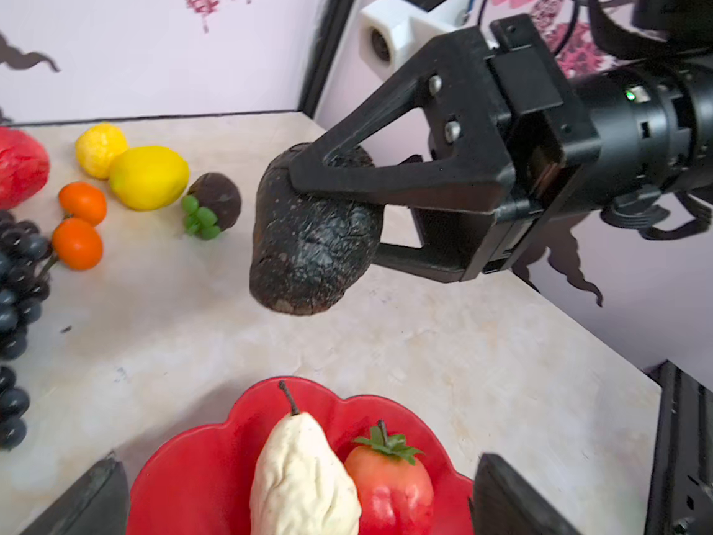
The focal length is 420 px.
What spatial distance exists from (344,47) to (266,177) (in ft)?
2.408

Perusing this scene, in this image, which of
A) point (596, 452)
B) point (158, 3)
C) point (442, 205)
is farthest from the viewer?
point (158, 3)

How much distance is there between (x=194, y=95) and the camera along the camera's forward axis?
65.3cm

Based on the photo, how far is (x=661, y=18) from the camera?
18.2 cm

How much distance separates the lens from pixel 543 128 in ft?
0.513

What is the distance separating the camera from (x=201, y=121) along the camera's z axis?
24.58 inches

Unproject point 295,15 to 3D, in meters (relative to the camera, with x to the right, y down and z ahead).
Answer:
(-0.115, -0.436, 0.739)

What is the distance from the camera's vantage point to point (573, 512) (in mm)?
401

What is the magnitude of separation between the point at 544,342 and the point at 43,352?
21.87 inches

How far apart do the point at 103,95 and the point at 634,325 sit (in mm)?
831

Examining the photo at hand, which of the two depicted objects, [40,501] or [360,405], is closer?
[40,501]

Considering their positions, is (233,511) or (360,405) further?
(360,405)

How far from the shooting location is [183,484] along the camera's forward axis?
227 millimetres

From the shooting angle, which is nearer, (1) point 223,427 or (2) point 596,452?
(1) point 223,427

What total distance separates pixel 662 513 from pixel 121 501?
509mm

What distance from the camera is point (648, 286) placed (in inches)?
26.06

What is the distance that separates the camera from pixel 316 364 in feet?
1.263

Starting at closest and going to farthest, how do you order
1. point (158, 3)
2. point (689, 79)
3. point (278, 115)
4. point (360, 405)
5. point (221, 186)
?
point (689, 79), point (360, 405), point (221, 186), point (158, 3), point (278, 115)

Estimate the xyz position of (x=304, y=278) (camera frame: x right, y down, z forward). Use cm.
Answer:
(-2.1, 0.4, 16.3)

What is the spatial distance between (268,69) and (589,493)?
0.735 metres

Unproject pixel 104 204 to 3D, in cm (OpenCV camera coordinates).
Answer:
(-24.2, -5.7, 36.5)

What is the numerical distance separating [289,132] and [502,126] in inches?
24.68

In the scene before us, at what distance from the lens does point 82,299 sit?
0.317m
